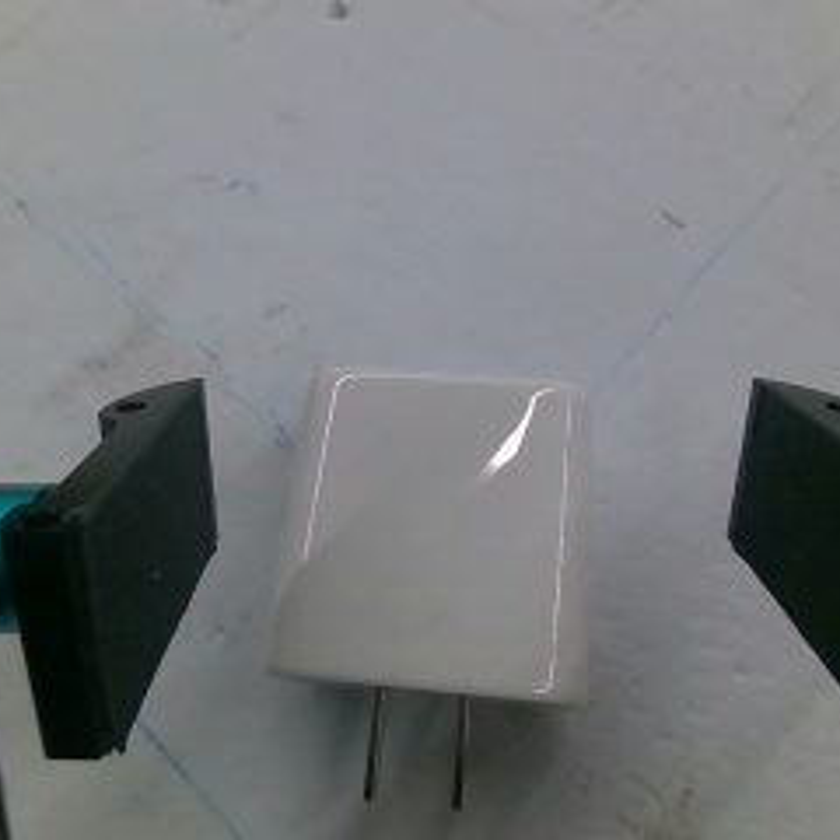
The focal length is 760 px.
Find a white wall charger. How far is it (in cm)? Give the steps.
Location: (435, 533)
Opposite edges: (282, 587), (583, 592)
Size in pixels = sqrt((583 - 282)^2 + (592 - 587)^2) = 301 px
Physical size ≈ 4.5 cm
Distance from the camera = focal length * physical size / size in pixels = 760 * 4.5 / 301 = 11.4 cm
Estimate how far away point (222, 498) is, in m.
0.147
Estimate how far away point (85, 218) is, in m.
0.174
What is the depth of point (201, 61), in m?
0.191
